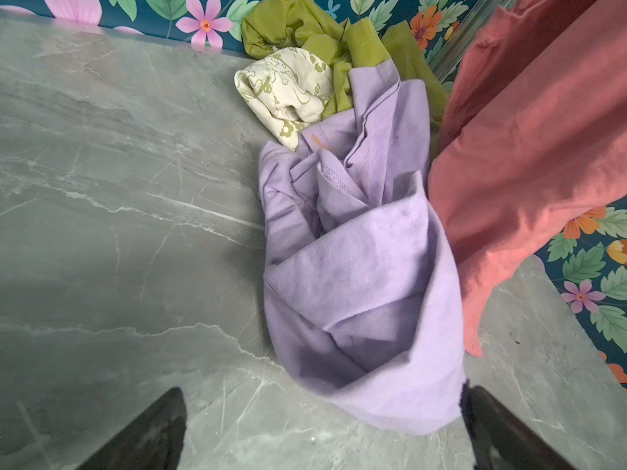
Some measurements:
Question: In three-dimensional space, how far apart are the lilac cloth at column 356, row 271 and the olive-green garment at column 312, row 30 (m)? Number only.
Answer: 0.32

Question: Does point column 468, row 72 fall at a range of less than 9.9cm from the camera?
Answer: nope

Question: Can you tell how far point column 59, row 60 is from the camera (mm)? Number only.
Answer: 256

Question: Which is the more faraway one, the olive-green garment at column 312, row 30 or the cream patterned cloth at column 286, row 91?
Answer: olive-green garment

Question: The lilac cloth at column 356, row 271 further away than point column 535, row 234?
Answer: nope

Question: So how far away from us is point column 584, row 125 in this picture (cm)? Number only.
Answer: 19

